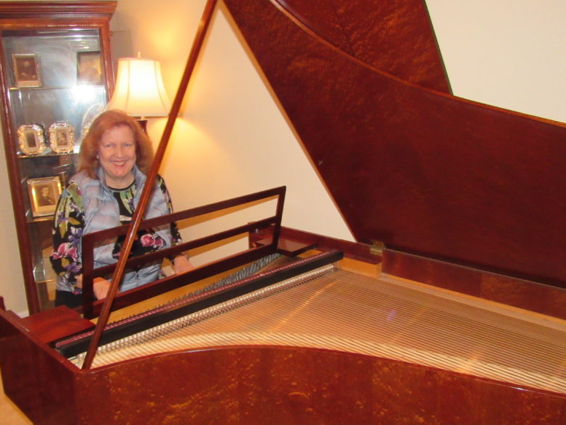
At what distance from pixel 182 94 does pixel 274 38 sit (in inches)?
10.2

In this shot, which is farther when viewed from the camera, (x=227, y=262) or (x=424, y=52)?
(x=227, y=262)

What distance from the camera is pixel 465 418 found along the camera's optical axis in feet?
3.64

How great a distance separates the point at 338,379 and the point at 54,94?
2.48 meters

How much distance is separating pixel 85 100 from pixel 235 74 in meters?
1.12

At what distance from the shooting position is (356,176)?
58.2 inches

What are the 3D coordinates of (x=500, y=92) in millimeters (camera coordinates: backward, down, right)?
(-1614, -367, 668)

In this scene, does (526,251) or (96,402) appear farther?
(526,251)

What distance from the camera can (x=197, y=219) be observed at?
2.68m

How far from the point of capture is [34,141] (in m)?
2.83

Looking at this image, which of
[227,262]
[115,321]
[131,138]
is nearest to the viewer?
[115,321]

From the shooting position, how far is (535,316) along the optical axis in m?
1.43

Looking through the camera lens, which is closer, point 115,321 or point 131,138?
point 115,321

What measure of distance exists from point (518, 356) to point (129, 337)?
95 cm

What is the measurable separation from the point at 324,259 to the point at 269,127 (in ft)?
2.56

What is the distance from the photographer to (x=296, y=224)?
2.28 m

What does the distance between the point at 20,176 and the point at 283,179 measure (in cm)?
155

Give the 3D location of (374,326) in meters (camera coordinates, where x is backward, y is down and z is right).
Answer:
(-1.37, 0.30, 0.24)

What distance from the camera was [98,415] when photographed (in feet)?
3.64

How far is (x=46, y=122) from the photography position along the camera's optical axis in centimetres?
293

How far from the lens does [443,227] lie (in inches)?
57.0

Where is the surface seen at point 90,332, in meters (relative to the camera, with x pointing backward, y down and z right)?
(-1.26, 0.30, -0.49)

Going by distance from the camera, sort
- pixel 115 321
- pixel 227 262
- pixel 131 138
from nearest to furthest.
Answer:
1. pixel 115 321
2. pixel 227 262
3. pixel 131 138
